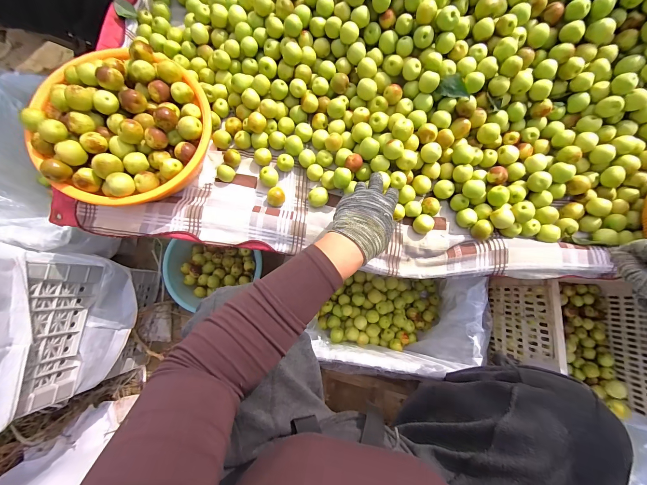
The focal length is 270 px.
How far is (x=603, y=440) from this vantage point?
1.033 feet

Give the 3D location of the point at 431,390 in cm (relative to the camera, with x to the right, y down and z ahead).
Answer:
(20.8, 28.5, 52.9)

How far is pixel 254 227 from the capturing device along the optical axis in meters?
0.480

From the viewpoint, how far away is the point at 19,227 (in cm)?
69.2

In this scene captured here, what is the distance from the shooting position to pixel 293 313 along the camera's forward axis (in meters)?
0.316

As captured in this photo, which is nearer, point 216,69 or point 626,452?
point 626,452

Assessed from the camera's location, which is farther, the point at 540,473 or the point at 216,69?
the point at 216,69

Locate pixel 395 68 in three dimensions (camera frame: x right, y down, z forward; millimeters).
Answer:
(129, -311, 491)

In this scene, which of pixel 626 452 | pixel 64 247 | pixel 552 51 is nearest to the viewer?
pixel 626 452

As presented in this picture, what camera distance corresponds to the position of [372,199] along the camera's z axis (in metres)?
0.378

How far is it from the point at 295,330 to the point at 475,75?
1.671 ft

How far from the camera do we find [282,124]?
20.38 inches

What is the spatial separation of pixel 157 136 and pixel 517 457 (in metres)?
0.670

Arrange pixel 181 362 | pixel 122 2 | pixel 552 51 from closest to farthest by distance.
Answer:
pixel 181 362 → pixel 552 51 → pixel 122 2

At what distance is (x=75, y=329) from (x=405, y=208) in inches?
29.03

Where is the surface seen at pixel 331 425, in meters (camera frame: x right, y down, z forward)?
(0.012, 0.288, 0.430)

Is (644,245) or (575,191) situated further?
(575,191)

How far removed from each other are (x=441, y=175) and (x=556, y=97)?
0.843 ft

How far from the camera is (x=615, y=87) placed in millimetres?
464

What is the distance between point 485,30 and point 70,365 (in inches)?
41.09

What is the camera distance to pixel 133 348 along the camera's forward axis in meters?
0.796

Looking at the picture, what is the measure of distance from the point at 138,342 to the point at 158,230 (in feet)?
1.710

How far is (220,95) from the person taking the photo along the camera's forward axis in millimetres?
525
